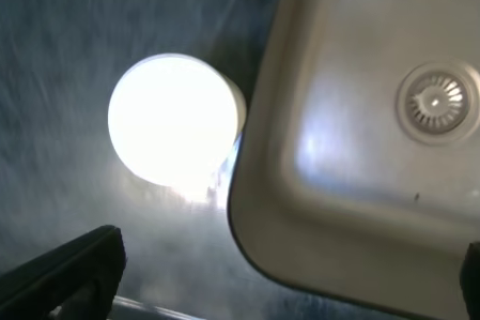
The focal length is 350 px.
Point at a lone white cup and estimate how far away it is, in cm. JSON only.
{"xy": [174, 119], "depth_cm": 20.3}
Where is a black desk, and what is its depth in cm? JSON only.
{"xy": [16, 21], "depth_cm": 28.6}
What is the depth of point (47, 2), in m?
0.282
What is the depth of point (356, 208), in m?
0.302
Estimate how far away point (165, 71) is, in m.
0.202
